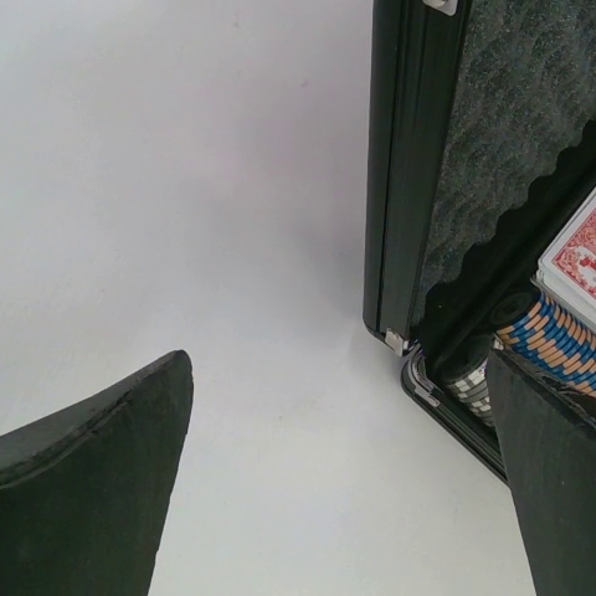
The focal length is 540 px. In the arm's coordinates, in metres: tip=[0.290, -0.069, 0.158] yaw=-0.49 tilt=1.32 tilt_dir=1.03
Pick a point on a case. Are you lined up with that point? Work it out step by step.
Case: at (512, 111)
Where the gripper would land if it went straight down: (290, 449)
Offset right in the image: about 0.077 m
Offset up in the image: about 0.121 m
Image right, in the arm's axes = (cos(yaw), sin(yaw)) = (cos(-0.49), sin(-0.49)) = (0.882, -0.471)
Image up, in the arm's axes = (-sin(yaw), cos(yaw)) = (0.471, 0.882)
Move = offset right * image right + offset up * image up = 0.077 * (0.882, -0.471) + 0.121 * (0.471, 0.882) = (0.125, 0.070) m
Goal = tip + move = (0.290, -0.069) + (0.125, 0.070) = (0.415, 0.001) m
Length of the move = sqrt(0.125^2 + 0.070^2) = 0.143 m
Lined up (within 0.02 m)? 0.143 >= 0.02, so no
